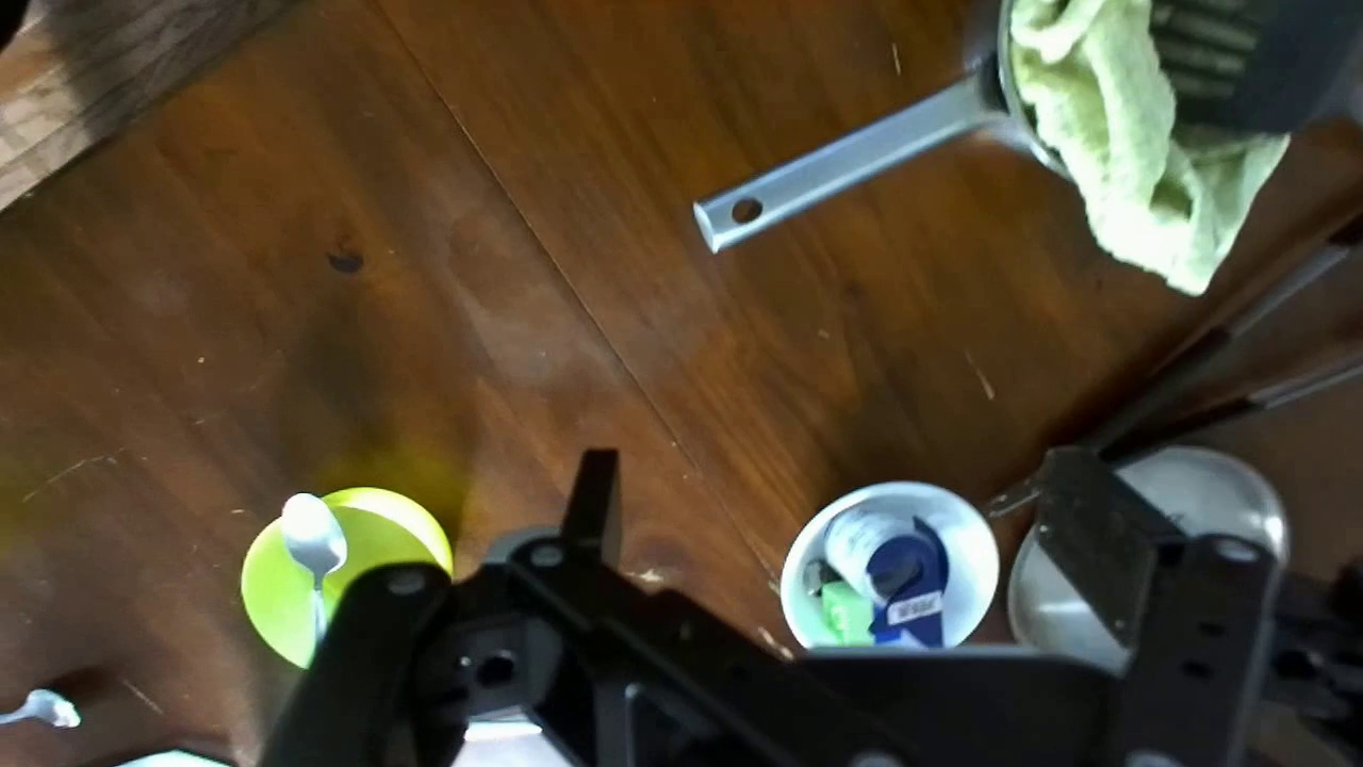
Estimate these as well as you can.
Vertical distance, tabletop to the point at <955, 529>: 2.7 centimetres
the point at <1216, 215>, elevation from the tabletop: 10.5 centimetres
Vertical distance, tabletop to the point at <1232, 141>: 9.6 centimetres
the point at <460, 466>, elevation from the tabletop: 0.0 centimetres
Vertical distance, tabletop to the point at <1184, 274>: 11.0 centimetres
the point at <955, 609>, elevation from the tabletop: 2.3 centimetres
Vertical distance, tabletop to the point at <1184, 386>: 0.0 centimetres
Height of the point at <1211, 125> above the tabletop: 9.5 centimetres
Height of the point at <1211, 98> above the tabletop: 9.7 centimetres
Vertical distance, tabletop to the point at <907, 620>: 6.0 centimetres
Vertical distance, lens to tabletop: 45.1 centimetres
